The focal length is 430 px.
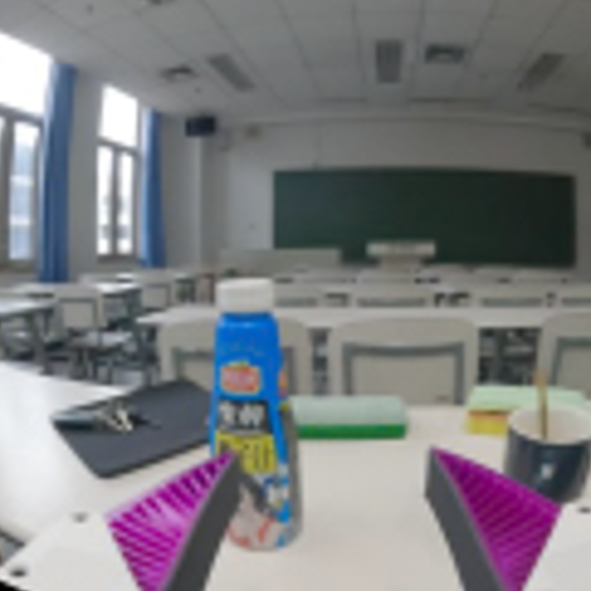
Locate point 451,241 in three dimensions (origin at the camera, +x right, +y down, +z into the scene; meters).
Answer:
(2.289, -0.799, 5.984)

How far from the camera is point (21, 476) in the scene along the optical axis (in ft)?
1.226

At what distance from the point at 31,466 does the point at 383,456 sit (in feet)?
1.361

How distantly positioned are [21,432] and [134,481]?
0.232m

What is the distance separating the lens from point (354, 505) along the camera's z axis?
1.169 feet

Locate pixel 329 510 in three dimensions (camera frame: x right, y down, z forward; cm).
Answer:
(2.8, 19.4, 35.2)

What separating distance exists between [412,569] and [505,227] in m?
6.542

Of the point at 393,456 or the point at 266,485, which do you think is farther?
the point at 393,456

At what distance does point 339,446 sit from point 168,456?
0.664 feet

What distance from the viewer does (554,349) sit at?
1124 mm

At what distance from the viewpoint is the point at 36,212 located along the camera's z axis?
145.07 inches

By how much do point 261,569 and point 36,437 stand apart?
387 mm

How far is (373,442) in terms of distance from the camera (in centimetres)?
48.9

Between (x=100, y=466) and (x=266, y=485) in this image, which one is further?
(x=100, y=466)

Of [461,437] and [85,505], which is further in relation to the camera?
[461,437]

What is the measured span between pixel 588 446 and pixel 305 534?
237 mm

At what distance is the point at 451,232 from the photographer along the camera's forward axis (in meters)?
5.982

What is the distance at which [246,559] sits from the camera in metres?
0.283

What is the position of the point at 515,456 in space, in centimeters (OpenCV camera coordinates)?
(16.6, 12.4, 28.0)

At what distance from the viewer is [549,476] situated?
0.255 meters

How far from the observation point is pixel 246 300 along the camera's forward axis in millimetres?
296
